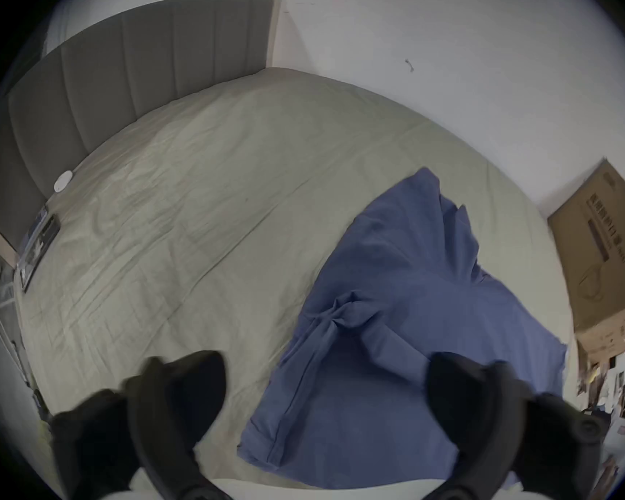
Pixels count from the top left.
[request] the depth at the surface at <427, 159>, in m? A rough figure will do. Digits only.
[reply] 0.38
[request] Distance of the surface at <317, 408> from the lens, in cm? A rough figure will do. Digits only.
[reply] 14
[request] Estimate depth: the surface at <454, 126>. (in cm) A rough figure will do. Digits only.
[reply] 58
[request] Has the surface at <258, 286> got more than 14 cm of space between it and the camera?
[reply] yes
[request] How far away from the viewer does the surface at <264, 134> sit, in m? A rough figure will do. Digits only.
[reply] 0.32
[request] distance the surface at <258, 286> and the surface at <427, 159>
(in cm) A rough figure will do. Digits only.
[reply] 43
